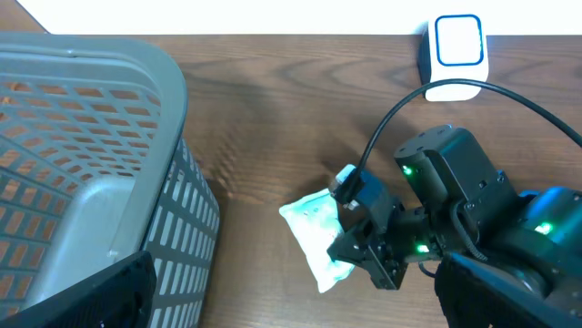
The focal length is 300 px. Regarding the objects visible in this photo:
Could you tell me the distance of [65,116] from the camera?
11.90 inches

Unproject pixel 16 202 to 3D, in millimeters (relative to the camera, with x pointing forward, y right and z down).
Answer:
(361, -341, 46)

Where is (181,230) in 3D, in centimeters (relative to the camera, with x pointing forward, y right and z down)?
(27.6, -10.4, 6.1)

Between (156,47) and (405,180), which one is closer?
(156,47)

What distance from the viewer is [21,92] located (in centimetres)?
27.7

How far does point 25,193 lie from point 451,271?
48.6 centimetres

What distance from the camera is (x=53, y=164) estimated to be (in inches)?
15.32

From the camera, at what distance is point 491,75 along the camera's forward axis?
52.9cm

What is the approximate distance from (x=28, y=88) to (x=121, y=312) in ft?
1.05

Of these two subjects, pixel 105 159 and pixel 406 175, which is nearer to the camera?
pixel 406 175

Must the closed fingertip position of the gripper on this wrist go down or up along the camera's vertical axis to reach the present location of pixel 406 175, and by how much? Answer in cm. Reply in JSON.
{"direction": "up", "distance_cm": 2.4}

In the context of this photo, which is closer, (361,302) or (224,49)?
(361,302)

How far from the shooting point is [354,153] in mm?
484

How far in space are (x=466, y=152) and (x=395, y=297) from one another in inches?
9.54

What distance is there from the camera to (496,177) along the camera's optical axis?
25.2cm

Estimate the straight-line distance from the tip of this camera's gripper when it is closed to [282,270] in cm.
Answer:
34.4

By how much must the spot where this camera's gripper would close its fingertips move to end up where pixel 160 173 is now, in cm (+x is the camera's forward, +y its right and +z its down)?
(8.2, -7.9, -2.9)

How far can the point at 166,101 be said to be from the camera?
198mm

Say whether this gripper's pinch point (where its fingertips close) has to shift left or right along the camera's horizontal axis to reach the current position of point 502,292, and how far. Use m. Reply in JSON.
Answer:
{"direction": "right", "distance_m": 0.050}

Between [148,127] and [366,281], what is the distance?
340 mm

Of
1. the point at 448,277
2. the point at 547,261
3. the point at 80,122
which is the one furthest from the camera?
the point at 80,122

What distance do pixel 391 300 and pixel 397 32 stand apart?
1.583 feet

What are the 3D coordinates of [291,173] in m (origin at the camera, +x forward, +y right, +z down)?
(0.477, -0.002, 0.013)

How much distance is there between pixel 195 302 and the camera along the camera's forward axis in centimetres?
35.8

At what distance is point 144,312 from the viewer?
94 mm

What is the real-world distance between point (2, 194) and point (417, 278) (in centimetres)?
53.5

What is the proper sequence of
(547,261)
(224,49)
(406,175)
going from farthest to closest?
(224,49)
(406,175)
(547,261)
